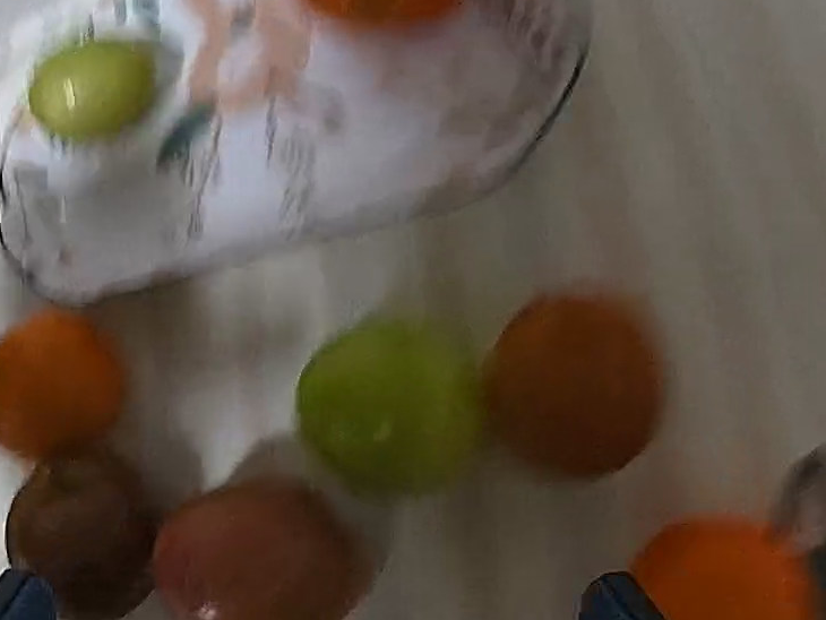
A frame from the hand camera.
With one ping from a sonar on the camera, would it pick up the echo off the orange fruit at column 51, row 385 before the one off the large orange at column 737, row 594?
no
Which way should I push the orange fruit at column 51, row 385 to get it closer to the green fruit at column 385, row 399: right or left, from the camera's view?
right
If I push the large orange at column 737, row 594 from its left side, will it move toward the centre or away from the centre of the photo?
away from the centre
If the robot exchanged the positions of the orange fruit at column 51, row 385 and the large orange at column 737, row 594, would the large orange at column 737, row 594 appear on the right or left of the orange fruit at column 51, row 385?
left
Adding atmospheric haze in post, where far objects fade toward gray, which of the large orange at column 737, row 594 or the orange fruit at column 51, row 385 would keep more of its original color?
the large orange
